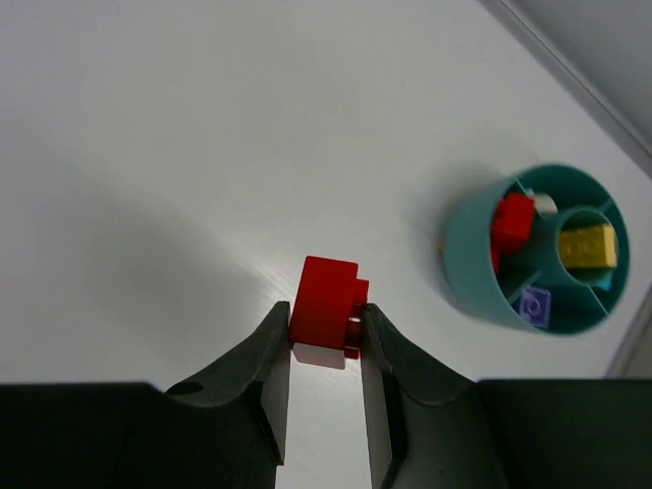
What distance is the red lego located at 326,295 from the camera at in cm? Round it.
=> 14 cm
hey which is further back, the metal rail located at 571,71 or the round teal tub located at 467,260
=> The metal rail
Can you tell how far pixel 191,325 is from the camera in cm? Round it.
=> 34 cm
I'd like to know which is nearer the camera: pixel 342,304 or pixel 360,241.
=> Pixel 342,304
